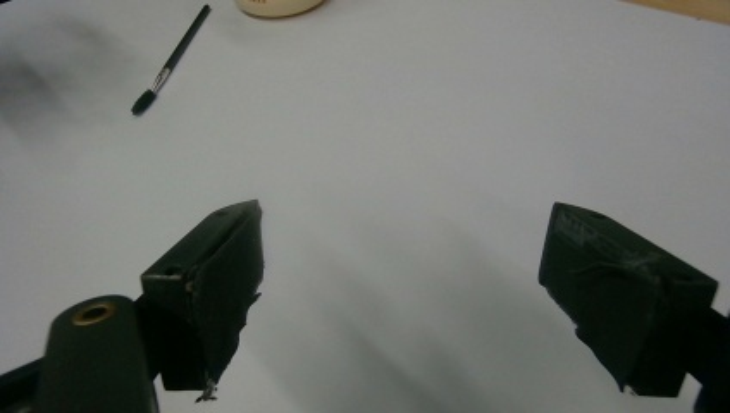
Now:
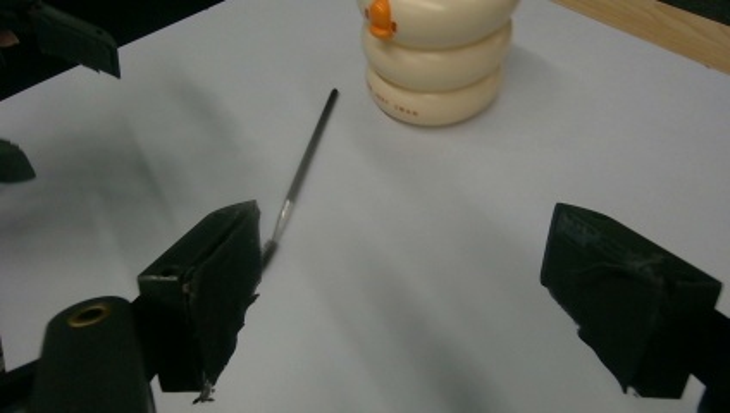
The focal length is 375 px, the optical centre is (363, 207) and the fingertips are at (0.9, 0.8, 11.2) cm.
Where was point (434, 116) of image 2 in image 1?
[282, 2]
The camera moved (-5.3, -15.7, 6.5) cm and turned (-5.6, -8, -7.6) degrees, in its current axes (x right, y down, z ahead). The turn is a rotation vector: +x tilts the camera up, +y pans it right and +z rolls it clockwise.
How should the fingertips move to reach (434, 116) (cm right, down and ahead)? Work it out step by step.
In image 1: (282, 2)
Lens distortion: small
Corrected for the turn = (282, 2) rotated by (5.6, 8, 7.6) degrees = (363, -51)
Disparity in y = -51 - 116 = -167 px
Pixels from centre = -51 - 207 = -258 px
Depth = (focal length * move down - pixels from centre * move ahead) / disparity = (375 * (-15.7) - (-258) * 6.5) / (-167) = (-5887.5 - (-1677)) / (-167) = -4210.5 / (-167) = 25.2 cm
Right of the camera = (x - centre x) * depth / focal length = (434 - 363) * 25.2 / 375 = 4.8 cm
Down from the camera = (y - centre y) * depth / focal length = (116 - 207) * 25.2 / 375 = -6.1 cm
From the fingertips = (right, down, depth) - fingertips = (4.8, -6.1, 25.2) - (0.9, 0.8, 11.2) = (3.9, -6.9, 14.0) cm
Is that point where the fingertips would close? no
